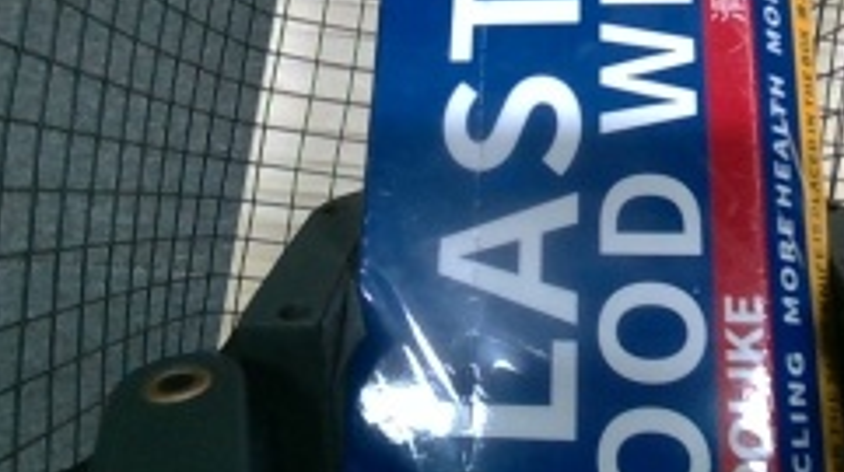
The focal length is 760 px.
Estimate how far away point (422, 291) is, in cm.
8.1
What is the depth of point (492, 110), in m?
0.085
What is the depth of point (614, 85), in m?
0.085
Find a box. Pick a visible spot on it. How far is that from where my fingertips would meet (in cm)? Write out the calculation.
Where the fingertips would meet: pixel (565, 246), depth: about 11.4 cm
Box: pixel (597, 463), depth: about 7.5 cm
Forward = object depth - fingertip depth = 7.5 - 11.4 = -3.9 cm
Right of the fingertips: about 0.0 cm
Down from the fingertips: about 1.9 cm
Straight-line distance = sqrt(forward^2 + right^2 + down^2) = sqrt((-3.9)^2 + 0.0^2 + 1.9^2) = 4.3 cm
